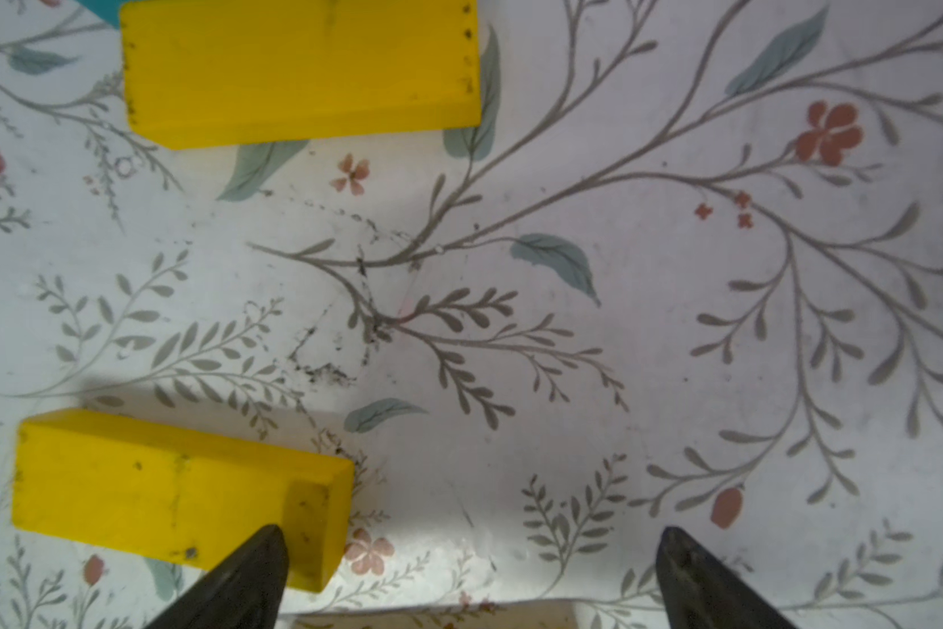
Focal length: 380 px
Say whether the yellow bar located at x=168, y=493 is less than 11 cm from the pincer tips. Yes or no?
yes
